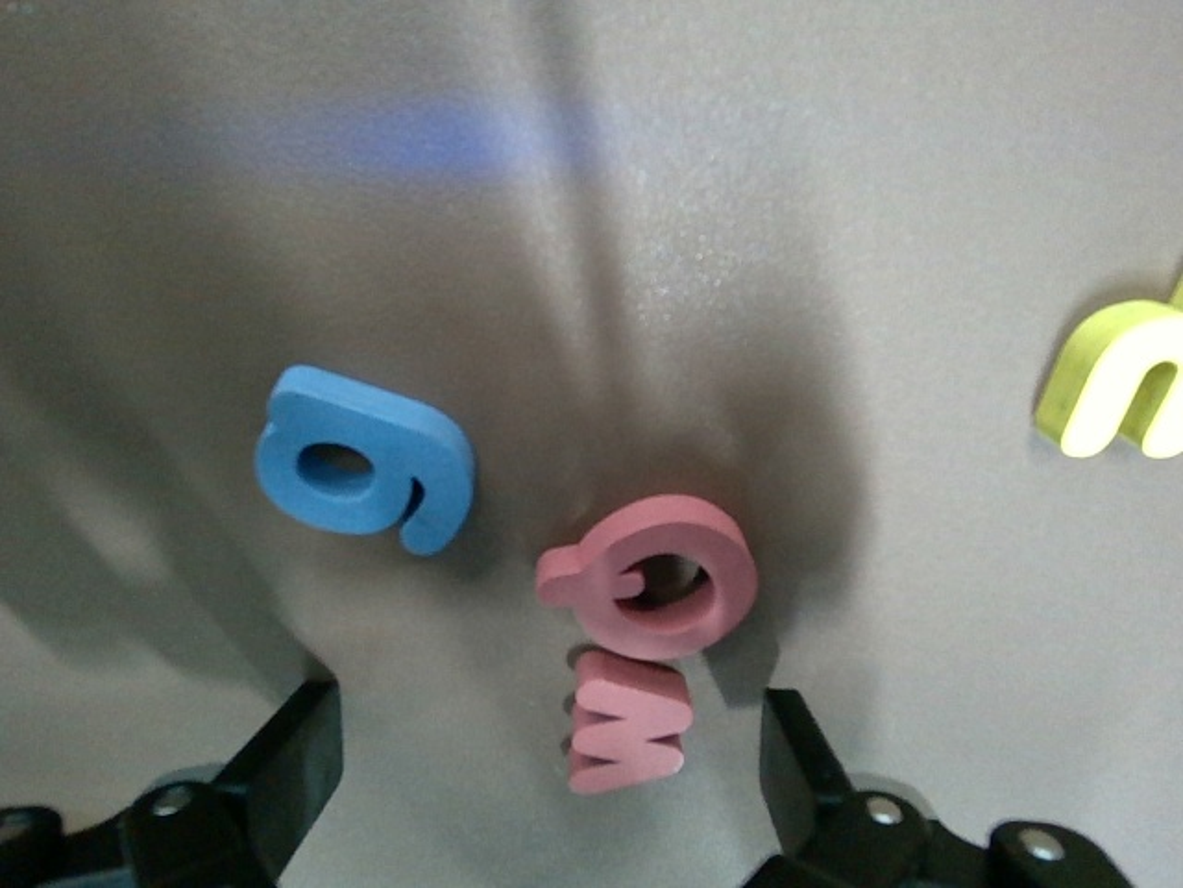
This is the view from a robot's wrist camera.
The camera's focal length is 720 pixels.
What's the camera depth reading for the small blue letter at pixel (355, 457)?
Answer: Around 113 mm.
how wide the small blue letter at pixel (355, 457) is?
Answer: It measures about 32 mm.
